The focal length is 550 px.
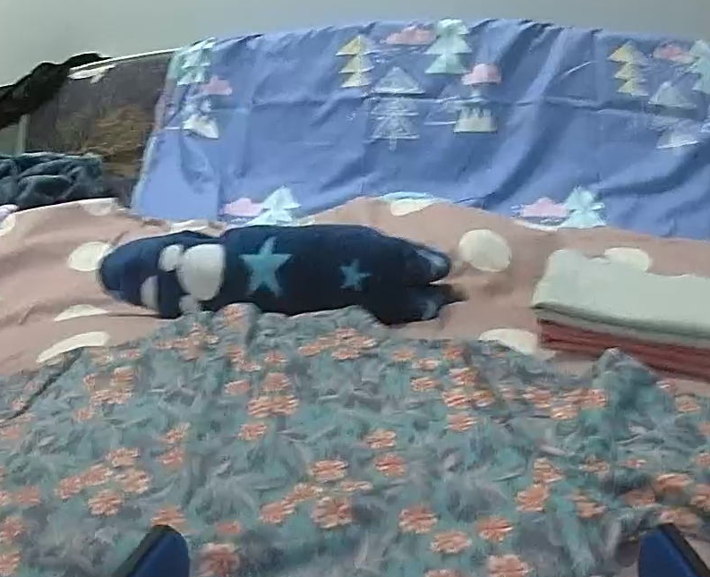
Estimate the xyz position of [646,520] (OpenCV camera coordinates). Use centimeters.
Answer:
(14.0, 10.9, 22.0)

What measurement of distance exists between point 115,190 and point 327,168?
20.15 inches

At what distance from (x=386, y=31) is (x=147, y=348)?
3.155 ft

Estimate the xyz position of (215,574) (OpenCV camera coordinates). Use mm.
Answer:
(-69, 132, 229)

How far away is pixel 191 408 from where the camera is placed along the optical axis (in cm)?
35.9

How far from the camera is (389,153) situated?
1.102m

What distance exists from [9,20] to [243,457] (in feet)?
6.195

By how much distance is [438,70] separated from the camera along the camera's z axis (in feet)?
3.607

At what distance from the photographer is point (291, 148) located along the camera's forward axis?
3.763ft

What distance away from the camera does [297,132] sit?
3.770 feet

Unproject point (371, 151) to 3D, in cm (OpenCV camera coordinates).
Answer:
(2.9, -28.3, 111.0)

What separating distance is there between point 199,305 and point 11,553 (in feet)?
1.158

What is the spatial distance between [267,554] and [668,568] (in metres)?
0.202

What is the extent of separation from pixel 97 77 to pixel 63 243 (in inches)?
28.19

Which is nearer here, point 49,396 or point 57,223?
point 49,396

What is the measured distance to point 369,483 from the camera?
0.289m

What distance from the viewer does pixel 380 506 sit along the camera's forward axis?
27.0 cm

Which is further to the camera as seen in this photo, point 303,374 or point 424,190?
point 424,190

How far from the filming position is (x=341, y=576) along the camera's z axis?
9.05 inches

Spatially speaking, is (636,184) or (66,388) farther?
(636,184)

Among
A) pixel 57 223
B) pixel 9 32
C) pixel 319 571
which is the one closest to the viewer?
pixel 319 571

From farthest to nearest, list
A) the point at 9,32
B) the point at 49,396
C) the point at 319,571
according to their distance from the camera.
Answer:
the point at 9,32 → the point at 49,396 → the point at 319,571

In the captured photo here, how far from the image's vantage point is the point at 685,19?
43.24 inches
